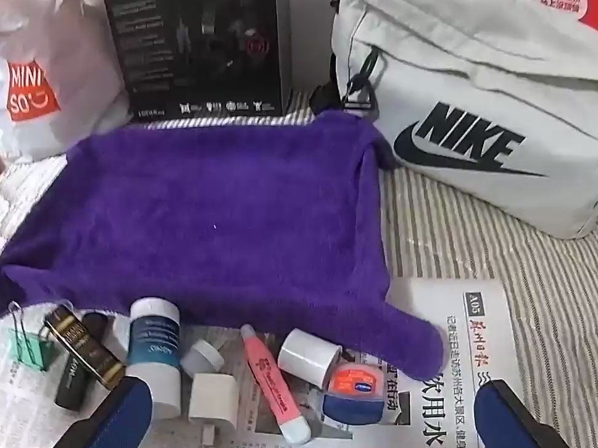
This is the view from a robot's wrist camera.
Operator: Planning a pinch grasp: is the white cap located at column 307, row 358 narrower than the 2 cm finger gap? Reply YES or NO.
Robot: NO
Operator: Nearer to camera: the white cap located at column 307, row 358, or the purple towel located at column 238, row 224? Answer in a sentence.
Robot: The white cap is nearer.
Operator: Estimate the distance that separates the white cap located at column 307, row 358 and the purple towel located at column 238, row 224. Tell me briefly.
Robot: Roughly 14.7 cm.
